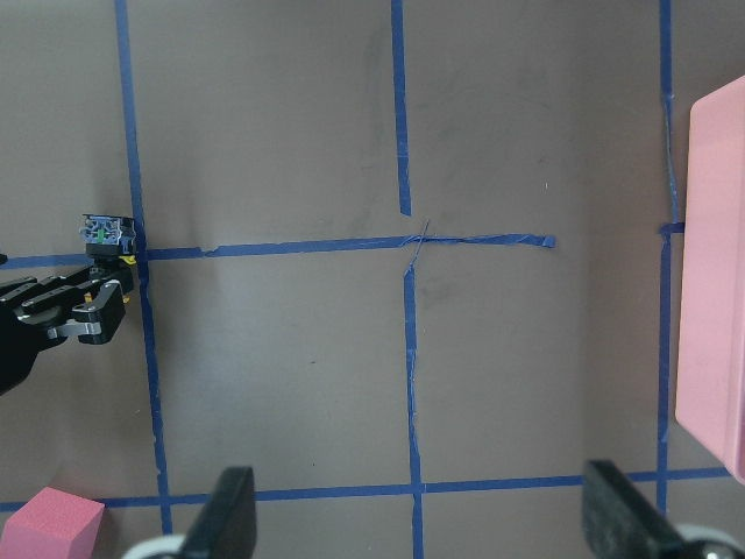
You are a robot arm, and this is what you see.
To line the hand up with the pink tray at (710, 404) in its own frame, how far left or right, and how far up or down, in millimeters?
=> 264 right; 74 down
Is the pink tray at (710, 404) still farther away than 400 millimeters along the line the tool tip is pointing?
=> No.
